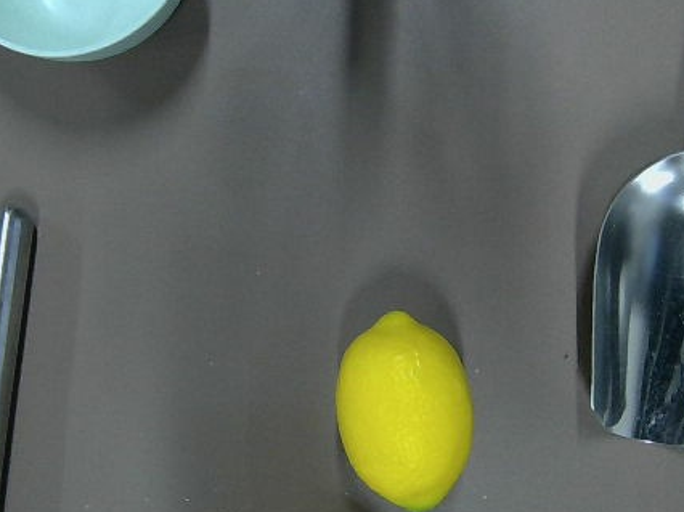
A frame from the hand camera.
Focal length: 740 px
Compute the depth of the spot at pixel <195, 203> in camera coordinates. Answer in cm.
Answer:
About 40.3 centimetres.
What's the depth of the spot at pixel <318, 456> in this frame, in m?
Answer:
I'd say 0.394 metres.
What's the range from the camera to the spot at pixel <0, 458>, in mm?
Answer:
Looks like 389 millimetres.
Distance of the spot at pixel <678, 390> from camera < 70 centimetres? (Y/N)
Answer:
Y.
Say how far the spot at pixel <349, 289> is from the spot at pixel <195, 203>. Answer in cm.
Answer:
approx 9.7 centimetres
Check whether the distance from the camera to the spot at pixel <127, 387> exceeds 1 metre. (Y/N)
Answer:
N.
